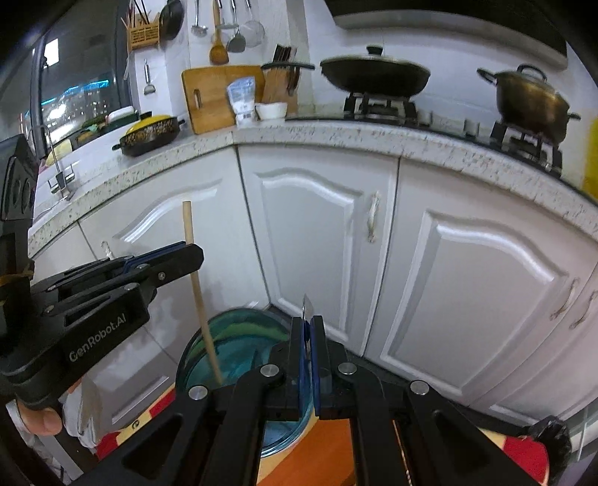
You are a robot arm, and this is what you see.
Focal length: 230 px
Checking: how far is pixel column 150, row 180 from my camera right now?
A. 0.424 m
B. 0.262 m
A

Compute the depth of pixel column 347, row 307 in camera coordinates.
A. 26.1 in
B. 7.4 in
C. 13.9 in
A

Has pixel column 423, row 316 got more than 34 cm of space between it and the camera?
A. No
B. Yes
B

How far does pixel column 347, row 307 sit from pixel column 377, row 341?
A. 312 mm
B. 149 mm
B

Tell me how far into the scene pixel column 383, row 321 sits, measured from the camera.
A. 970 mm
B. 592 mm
B

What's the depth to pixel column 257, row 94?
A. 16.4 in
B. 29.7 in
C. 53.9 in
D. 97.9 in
B

